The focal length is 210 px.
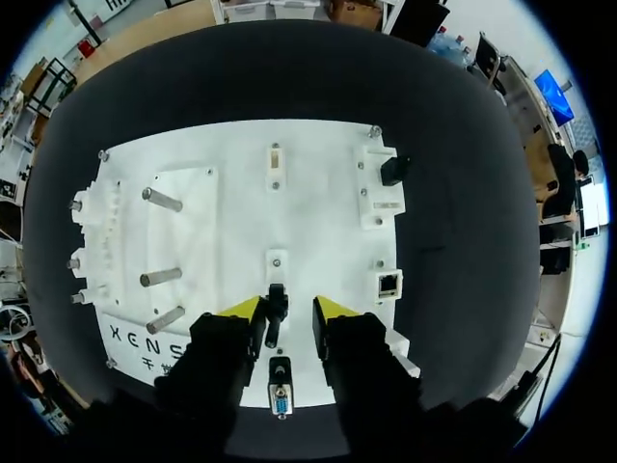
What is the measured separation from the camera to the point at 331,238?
14.4 cm

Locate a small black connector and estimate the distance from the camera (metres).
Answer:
(276, 313), 0.095 metres

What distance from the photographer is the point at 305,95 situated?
0.163 m

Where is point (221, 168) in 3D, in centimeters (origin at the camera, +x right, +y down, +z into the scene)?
(-5.9, -4.4, 14.6)

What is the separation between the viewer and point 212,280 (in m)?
0.132

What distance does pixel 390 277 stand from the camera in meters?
0.129

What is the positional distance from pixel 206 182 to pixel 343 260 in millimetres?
115

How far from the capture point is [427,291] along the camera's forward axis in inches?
5.95

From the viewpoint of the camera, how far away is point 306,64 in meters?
0.169

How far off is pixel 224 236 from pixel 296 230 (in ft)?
0.170

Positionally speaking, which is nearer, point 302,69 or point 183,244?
point 183,244

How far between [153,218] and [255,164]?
9.4 centimetres

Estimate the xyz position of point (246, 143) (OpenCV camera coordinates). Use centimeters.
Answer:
(-4.0, -6.5, 14.9)

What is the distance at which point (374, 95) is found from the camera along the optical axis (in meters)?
0.169

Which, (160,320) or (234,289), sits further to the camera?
(234,289)

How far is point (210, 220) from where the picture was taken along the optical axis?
5.39 inches

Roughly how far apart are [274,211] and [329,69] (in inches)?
6.55

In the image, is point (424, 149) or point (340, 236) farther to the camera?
point (424, 149)
